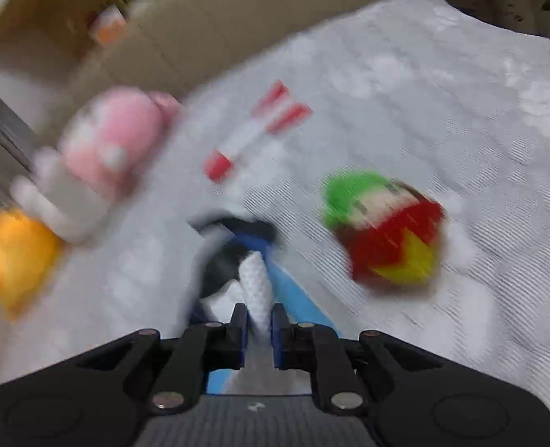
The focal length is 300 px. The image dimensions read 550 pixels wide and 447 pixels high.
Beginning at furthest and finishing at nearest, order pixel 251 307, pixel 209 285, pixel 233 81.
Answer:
pixel 233 81, pixel 209 285, pixel 251 307

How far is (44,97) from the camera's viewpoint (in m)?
1.051

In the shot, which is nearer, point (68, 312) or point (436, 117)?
point (436, 117)

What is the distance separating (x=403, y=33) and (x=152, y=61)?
2.388ft

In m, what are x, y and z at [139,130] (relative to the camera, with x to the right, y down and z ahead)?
(-0.305, -0.217, 0.622)

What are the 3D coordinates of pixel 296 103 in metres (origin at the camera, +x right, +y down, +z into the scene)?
(0.034, -0.178, 0.429)

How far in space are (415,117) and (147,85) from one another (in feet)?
2.821

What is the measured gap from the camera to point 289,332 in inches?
3.87

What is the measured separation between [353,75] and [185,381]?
48.6cm

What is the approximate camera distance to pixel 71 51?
1.044 metres

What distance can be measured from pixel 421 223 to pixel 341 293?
0.304 feet

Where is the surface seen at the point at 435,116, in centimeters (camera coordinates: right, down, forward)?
(18.0, -12.1, 29.1)

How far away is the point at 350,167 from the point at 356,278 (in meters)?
0.159

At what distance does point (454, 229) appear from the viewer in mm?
211

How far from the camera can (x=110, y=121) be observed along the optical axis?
0.582 meters

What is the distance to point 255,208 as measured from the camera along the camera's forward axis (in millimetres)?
359

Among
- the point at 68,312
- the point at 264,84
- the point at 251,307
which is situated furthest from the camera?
the point at 264,84

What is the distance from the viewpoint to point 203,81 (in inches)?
33.63

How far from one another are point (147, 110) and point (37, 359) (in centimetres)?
63.1

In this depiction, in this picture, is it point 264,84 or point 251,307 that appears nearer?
point 251,307

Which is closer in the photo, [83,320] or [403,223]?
[403,223]

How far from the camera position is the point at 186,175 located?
523 millimetres

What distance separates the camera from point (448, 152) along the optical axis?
25.5 centimetres
